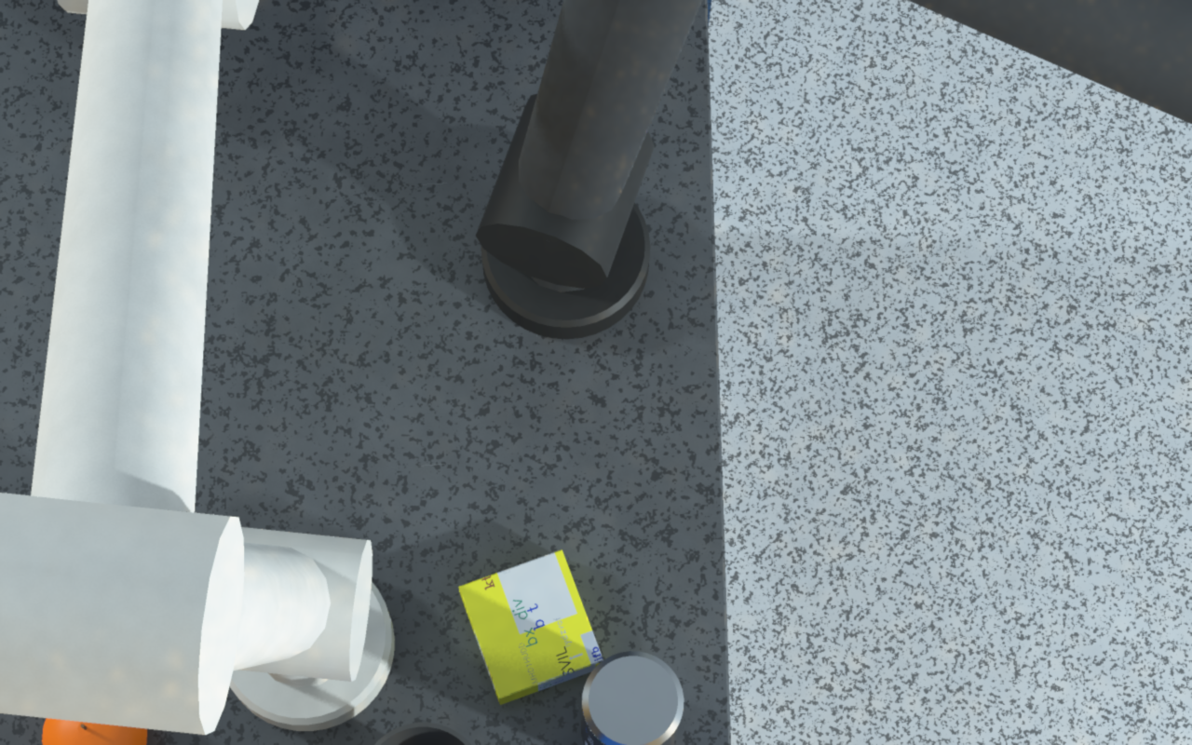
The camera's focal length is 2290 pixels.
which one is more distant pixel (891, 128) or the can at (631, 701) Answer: pixel (891, 128)
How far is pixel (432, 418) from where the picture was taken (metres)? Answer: 1.66 m
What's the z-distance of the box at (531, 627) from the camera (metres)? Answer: 1.59 m
